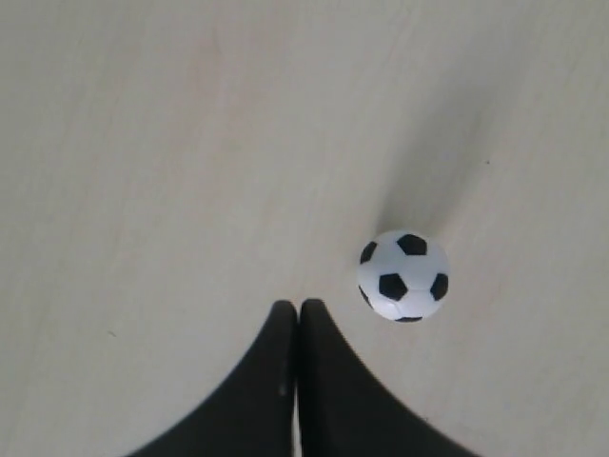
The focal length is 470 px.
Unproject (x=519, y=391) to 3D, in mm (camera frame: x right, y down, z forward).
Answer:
(98, 83, 216)

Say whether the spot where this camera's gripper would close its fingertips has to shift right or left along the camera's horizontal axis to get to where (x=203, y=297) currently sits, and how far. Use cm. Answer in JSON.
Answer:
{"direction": "left", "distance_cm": 4.1}

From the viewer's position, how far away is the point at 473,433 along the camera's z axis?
0.711 ft

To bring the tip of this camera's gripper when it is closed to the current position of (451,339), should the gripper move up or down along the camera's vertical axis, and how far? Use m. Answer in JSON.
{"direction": "down", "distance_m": 0.026}

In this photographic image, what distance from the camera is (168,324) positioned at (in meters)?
0.195

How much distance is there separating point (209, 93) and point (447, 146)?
0.326 feet

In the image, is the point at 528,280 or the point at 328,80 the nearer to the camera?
the point at 328,80

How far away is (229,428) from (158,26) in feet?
0.512

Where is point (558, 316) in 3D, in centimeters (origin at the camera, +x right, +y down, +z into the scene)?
(11.5, 4.8, 21.3)

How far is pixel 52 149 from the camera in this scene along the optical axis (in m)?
0.180

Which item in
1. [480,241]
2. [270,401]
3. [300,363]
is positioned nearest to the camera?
[270,401]

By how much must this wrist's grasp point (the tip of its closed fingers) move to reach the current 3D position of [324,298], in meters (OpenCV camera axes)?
(0.010, 0.006, 0.080)

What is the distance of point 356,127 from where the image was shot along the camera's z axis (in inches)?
7.53

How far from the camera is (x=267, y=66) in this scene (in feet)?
0.603

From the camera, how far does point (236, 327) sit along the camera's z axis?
19.8cm

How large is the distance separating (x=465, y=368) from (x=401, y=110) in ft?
0.387

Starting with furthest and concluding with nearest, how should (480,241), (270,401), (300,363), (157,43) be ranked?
(480,241) > (157,43) > (300,363) > (270,401)

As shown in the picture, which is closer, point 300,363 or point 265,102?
point 300,363

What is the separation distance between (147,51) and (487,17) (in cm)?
13.4

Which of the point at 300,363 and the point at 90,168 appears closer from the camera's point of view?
the point at 300,363

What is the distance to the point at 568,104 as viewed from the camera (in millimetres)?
200

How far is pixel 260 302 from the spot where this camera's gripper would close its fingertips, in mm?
80

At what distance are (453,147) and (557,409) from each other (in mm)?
133

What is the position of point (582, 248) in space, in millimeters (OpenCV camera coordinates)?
(124, 17, 210)

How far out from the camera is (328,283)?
0.654 ft

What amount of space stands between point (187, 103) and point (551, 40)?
0.150 meters

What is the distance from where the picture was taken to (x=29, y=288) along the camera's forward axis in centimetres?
18.7
